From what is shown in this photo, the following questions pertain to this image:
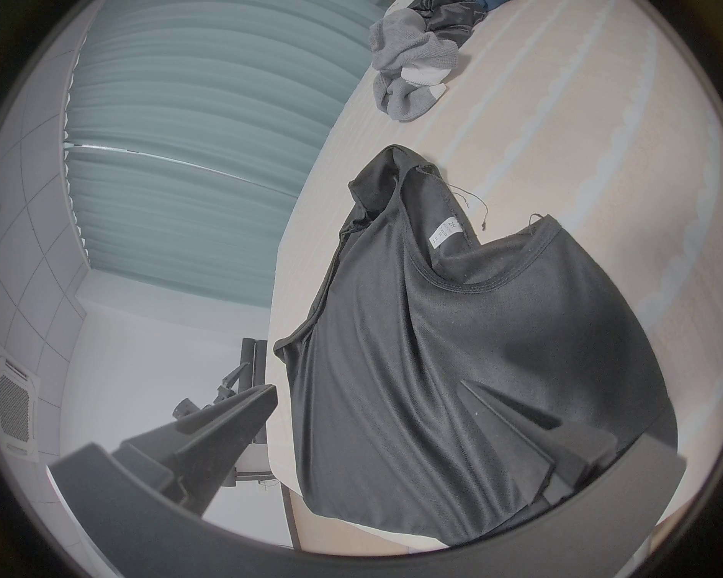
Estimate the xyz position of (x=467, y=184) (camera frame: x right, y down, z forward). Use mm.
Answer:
(99, -97, 158)

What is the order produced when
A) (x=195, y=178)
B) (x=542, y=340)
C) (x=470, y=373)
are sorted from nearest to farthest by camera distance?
(x=542, y=340), (x=470, y=373), (x=195, y=178)

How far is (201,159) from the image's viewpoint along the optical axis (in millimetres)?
1026

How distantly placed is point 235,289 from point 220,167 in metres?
1.438

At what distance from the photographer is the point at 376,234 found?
0.866 ft

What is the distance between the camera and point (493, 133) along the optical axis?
0.441ft

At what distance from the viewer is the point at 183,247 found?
1522 millimetres

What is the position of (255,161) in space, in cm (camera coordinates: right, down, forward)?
(-76.9, -92.3, 117.5)

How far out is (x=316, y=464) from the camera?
28.6 cm

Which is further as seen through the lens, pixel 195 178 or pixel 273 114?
pixel 195 178

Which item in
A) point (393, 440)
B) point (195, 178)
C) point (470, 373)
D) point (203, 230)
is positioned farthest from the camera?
point (203, 230)

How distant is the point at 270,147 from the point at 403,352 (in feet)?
5.150

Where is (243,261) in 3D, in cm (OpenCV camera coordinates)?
(-122.1, -28.1, 186.0)

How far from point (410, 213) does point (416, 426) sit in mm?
204

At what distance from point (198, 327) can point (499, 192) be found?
273.5cm

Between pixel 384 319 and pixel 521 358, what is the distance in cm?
14.4

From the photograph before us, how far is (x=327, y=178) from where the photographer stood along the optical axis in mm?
619

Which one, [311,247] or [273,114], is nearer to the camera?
[311,247]

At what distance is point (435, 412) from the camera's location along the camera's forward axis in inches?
5.59

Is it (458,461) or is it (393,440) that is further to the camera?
(393,440)

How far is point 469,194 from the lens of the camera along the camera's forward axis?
15.5cm

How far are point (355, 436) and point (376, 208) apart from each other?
0.955 feet

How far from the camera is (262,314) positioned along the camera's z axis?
2461mm
